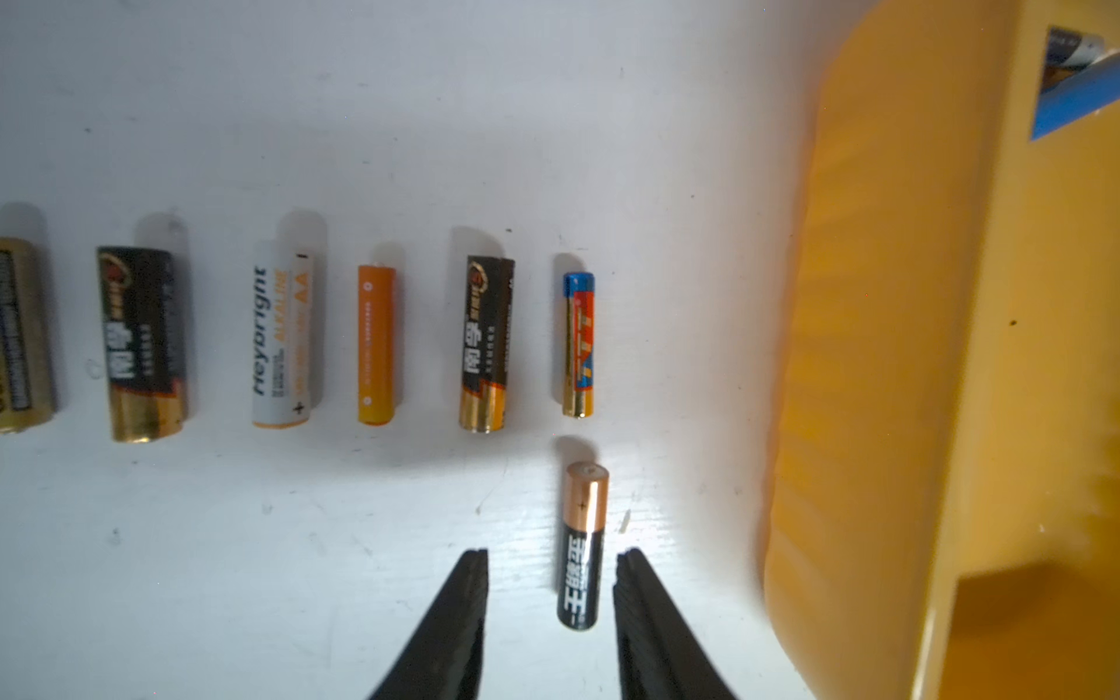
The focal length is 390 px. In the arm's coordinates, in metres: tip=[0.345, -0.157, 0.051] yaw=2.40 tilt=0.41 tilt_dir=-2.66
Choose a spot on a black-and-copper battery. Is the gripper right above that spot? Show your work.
Black-and-copper battery: at (581, 544)
Spot straight below the gripper: (539, 492)
Error right in the image ≈ 0.012 m
Error up in the image ≈ -0.010 m
Image right, in the arm's axes = (cos(yaw), sin(yaw)) = (cos(2.40), sin(2.40)) = (-0.737, 0.675)
Image up, in the arm's axes = (-sin(yaw), cos(yaw)) = (-0.675, -0.737)
Move = error right × image right + error up × image up = 0.012 × (-0.737, 0.675) + (-0.010) × (-0.675, -0.737) = (-0.002, 0.015) m
Target = tip + move = (0.345, -0.157) + (-0.002, 0.015) = (0.343, -0.142) m
Distance to move = √((-0.002)² + 0.015²) = 0.015 m
Lined up (within 0.02 m)? 0.015 < 0.02, so yes
